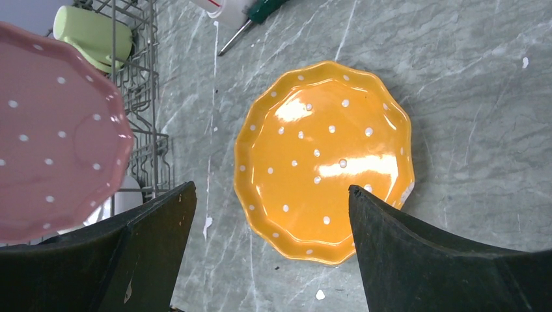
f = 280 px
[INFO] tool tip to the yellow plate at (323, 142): 15 centimetres
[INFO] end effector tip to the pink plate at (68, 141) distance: 24 centimetres
